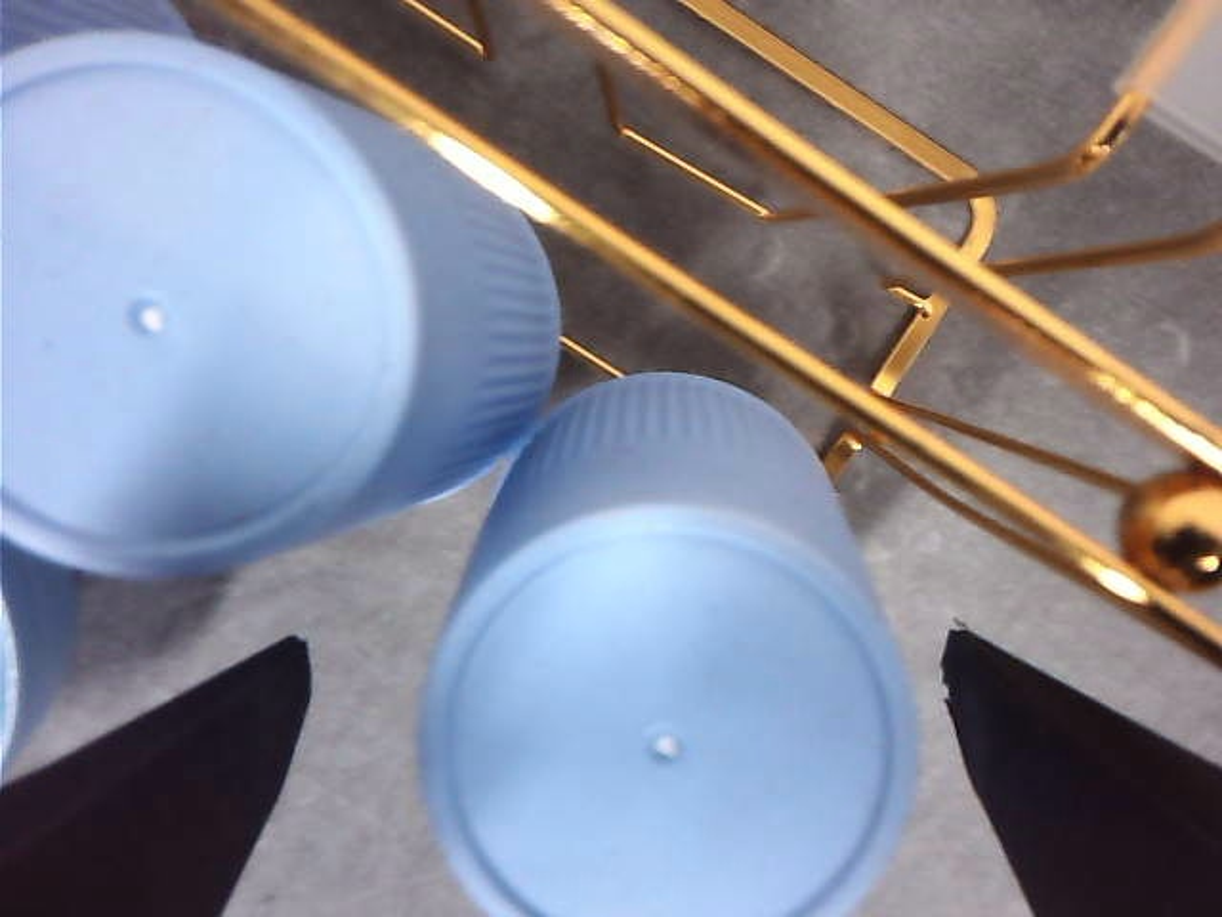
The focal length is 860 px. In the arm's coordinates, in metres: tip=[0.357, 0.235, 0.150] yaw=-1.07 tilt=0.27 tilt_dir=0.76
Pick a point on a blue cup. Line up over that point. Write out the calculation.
Blue cup: at (669, 730)
Going straight down, the gripper lands at: (633, 662)
Gap right in the image ≈ 0.005 m
Gap up in the image ≈ 0.002 m
Image right, in the arm's axes = (cos(yaw), sin(yaw)) = (cos(-1.07), sin(-1.07)) = (0.480, -0.877)
Image up, in the arm's axes = (-sin(yaw), cos(yaw)) = (0.877, 0.480)
Move = gap right * image right + gap up * image up = 0.005 * (0.480, -0.877) + 0.002 * (0.877, 0.480) = (0.004, -0.003) m
New position = tip + move = (0.357, 0.235) + (0.004, -0.003) = (0.361, 0.232) m
Distance to move = sqrt(0.004^2 + (-0.003)^2) = 0.005 m
Lined up before moving (within 0.02 m)? 0.005 < 0.02, so yes
